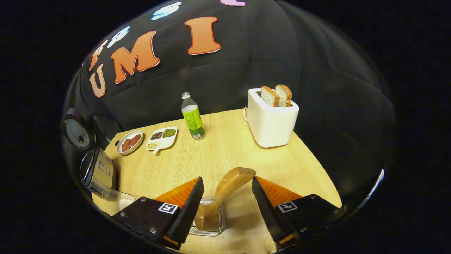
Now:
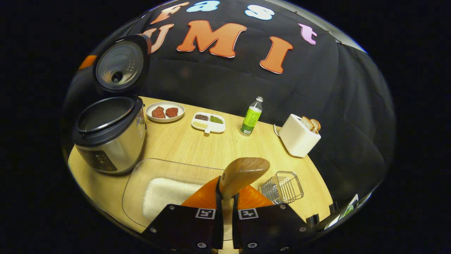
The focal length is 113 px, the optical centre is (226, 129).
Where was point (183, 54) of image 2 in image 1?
[122, 84]
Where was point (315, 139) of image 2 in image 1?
[290, 114]
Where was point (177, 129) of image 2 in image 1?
[137, 156]
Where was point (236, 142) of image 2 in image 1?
[185, 152]
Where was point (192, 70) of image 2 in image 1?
[137, 93]
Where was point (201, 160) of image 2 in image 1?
[150, 182]
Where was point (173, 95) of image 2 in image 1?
[141, 120]
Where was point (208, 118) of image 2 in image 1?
[161, 134]
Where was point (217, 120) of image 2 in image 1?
[170, 132]
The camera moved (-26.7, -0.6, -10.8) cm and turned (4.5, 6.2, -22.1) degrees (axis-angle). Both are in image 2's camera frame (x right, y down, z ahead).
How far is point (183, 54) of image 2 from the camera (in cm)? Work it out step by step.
In image 1: (122, 84)
Lens distortion: too large to triangulate
Depth: about 49.6 cm
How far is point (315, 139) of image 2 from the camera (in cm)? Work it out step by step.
In image 1: (290, 114)
Lens distortion: too large to triangulate
Depth: about 40.2 cm
